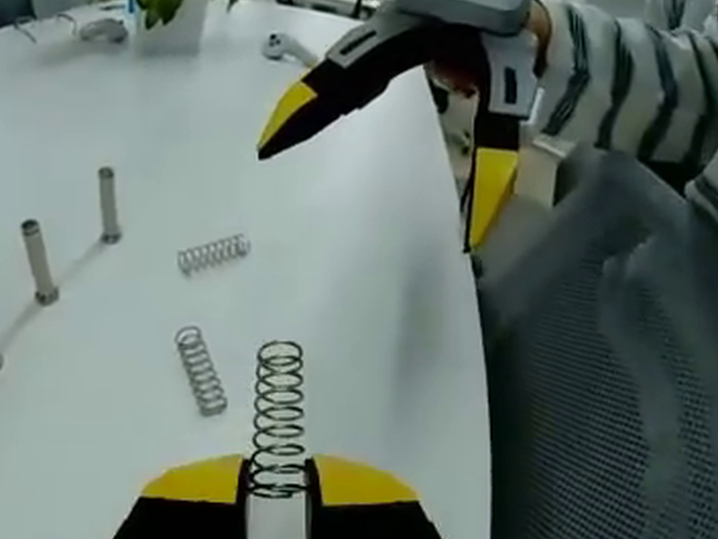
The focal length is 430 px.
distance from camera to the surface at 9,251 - 237 millimeters
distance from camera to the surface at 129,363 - 211 millimeters
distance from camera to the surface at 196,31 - 697 millimeters
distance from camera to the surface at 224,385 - 222 millimeters
